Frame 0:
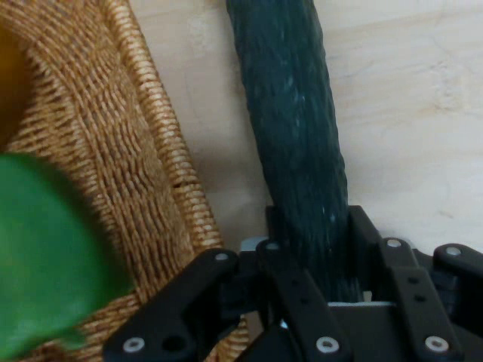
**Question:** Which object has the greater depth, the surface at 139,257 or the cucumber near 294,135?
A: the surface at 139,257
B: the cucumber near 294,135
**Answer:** A

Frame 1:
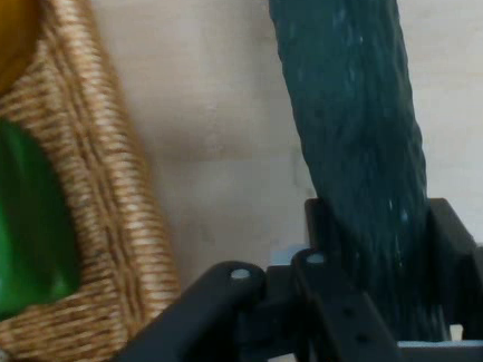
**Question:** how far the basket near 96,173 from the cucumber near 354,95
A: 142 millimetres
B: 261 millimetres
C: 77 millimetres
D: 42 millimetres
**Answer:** A

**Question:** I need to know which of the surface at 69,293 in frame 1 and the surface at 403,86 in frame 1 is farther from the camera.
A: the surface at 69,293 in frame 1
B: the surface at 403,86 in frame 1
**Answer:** A

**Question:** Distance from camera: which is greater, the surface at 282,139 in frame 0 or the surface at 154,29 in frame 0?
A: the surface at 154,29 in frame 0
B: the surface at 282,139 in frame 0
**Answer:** A

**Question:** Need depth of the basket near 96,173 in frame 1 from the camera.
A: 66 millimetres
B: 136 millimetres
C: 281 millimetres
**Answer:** C

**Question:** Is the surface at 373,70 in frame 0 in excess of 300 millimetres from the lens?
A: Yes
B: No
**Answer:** B

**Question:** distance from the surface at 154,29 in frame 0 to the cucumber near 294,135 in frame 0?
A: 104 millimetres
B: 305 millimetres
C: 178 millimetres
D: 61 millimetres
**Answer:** A

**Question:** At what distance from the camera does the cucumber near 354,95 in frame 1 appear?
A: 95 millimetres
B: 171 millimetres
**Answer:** B

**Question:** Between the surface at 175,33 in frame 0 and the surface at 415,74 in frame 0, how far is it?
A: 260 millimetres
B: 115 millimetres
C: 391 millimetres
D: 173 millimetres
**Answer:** B

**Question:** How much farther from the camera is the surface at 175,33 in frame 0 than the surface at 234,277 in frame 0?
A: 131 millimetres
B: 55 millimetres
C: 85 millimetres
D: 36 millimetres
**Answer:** C

